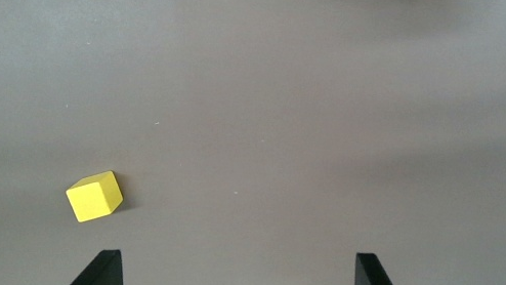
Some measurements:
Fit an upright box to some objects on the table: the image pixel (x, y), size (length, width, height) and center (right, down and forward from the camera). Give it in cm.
yellow cube: [93, 197], [5.6, 5.5, 5.3], [-21.9, 7.0, 57.4] cm

